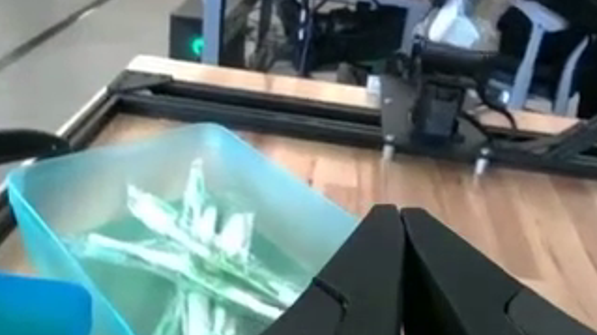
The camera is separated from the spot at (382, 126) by 696 mm.
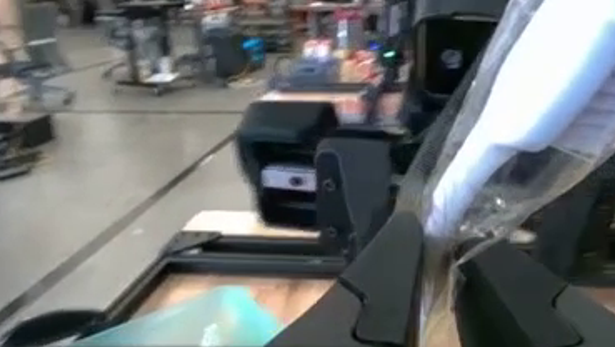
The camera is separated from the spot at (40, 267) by 2679 mm.
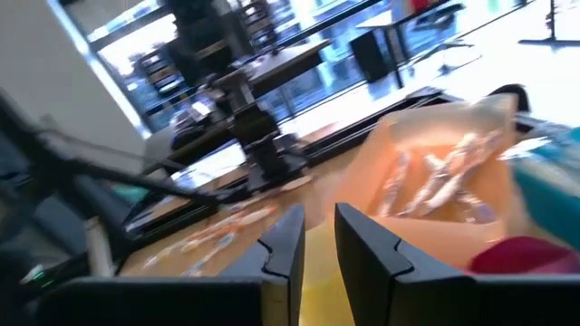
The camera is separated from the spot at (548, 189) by 251 mm.
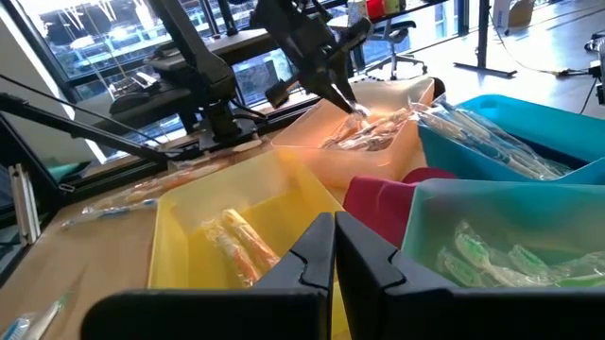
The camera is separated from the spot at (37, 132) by 2923 mm.
